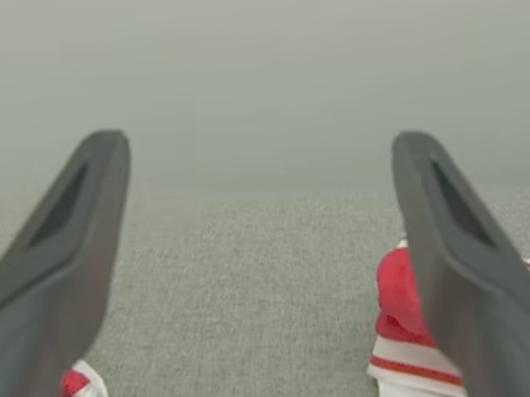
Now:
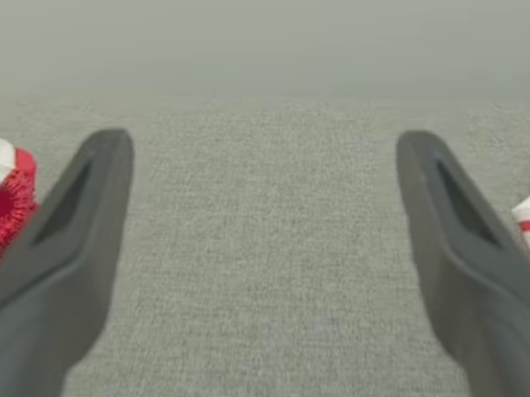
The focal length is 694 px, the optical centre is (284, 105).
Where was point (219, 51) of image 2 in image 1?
[232, 128]
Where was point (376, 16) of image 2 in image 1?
[389, 88]
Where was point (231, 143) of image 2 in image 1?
[250, 253]
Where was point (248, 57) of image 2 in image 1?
[260, 133]
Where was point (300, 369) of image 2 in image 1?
out of view
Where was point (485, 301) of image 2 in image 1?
on the gripper
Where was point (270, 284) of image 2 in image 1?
out of view
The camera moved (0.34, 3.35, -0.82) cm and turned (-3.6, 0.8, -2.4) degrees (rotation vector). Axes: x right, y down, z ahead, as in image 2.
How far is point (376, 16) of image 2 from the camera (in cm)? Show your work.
Same point in image 1: (389, 88)
Lens distortion: small
With the camera's turn undone = (389, 88) rotated by (3.6, -0.8, 2.4) degrees = (381, 49)
Parallax in y = 49 - 16 = 33 px
Pixels from centre = 49 - 105 = -56 px
Depth = (focal length * move down - pixels from centre * move ahead) / parallax = (694 * 3.35 - (-56) * (-0.82)) / 33 = (2324.9 - 45.92) / 33 = 2278.98 / 33 = 69.1 cm
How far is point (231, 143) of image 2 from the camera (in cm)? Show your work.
Same point in image 1: (250, 253)
Lens distortion: small
With the camera's turn undone = (250, 253) rotated by (3.6, -0.8, 2.4) degrees = (236, 206)
Parallax in y = 206 - 143 = 63 px
Pixels from centre = 206 - 105 = 101 px
Depth = (focal length * move down - pixels from centre * move ahead) / parallax = (694 * 3.35 - 101 * (-0.82)) / 63 = (2324.9 - (-82.82)) / 63 = 2407.72 / 63 = 38.2 cm
